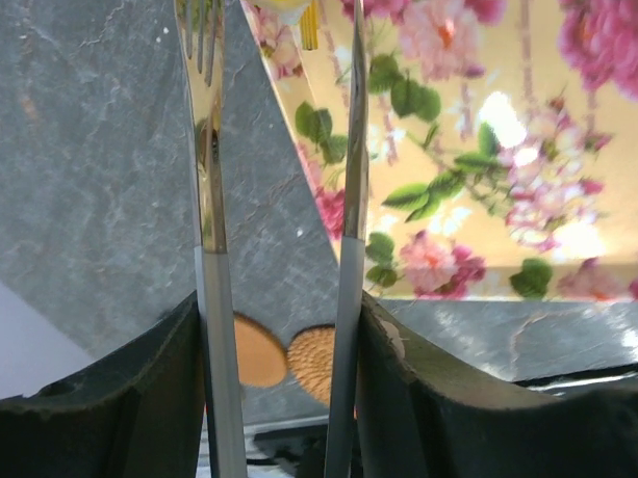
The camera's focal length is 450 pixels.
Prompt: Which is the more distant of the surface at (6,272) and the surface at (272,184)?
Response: That would be the surface at (6,272).

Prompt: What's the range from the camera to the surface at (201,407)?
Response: Roughly 0.12 meters from the viewpoint.

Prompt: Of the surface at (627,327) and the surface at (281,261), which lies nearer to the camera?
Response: Pretty sure it's the surface at (627,327).

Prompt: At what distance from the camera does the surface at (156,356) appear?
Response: Close to 0.09 meters.

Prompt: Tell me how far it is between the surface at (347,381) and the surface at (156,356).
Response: Around 0.05 meters.

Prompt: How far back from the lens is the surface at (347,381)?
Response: Somewhere near 0.12 meters.

